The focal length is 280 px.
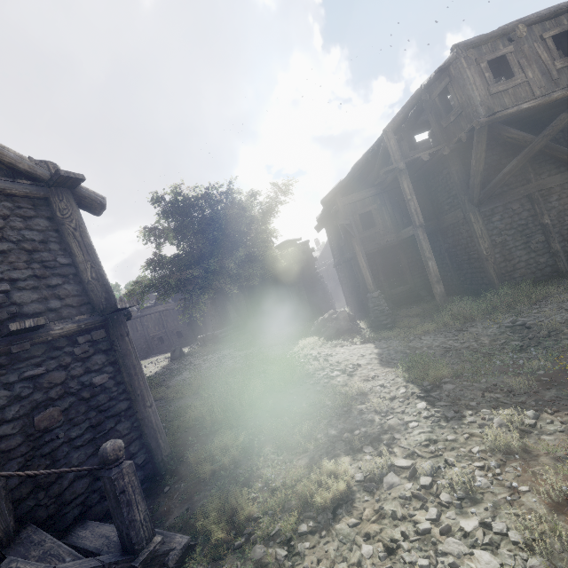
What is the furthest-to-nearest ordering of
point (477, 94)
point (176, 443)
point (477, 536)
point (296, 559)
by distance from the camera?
1. point (477, 94)
2. point (176, 443)
3. point (296, 559)
4. point (477, 536)

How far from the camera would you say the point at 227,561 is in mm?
3604

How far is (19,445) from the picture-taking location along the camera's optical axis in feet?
14.4

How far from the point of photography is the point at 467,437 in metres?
4.34

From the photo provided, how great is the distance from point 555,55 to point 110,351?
1683cm

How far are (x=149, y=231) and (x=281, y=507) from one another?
14.9 m

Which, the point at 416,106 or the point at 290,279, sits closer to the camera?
the point at 416,106

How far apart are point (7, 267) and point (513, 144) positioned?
17207mm

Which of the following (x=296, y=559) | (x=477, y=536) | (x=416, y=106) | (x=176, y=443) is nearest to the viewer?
(x=477, y=536)

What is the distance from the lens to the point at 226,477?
17.3ft

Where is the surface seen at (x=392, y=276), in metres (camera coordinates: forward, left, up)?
(19.58, -7.49, 0.52)

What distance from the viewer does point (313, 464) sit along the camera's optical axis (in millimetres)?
4602

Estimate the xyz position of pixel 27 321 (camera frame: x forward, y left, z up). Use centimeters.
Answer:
(458, 415, -61)

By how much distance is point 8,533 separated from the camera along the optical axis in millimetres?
3930

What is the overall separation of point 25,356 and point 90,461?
2.19 meters

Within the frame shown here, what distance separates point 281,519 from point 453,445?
9.01 ft

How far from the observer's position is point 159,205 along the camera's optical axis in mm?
16844

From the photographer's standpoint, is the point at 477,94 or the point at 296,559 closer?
the point at 296,559

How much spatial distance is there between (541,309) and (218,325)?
945 inches

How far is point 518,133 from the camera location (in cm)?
1074

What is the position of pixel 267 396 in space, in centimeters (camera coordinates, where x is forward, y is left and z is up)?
(757, 44, -299)

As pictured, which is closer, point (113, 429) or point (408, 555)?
point (408, 555)

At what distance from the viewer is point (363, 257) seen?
12.8 m
